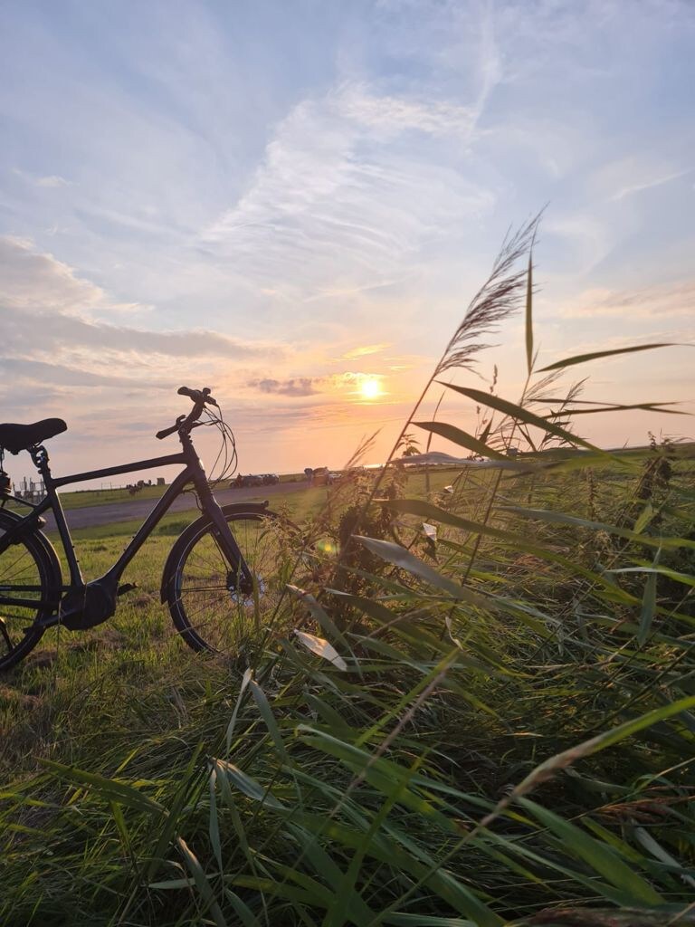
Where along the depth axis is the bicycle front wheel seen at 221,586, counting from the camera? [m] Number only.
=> 3.92
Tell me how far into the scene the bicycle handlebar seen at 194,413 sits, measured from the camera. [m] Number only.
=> 3.93
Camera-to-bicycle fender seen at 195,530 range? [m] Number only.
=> 3.93
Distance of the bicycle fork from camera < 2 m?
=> No.
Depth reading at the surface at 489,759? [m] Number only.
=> 1.99
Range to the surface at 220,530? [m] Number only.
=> 3.92
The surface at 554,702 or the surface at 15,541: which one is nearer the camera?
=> surface at 554,702
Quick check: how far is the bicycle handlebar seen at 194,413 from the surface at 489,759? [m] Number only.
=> 2.38
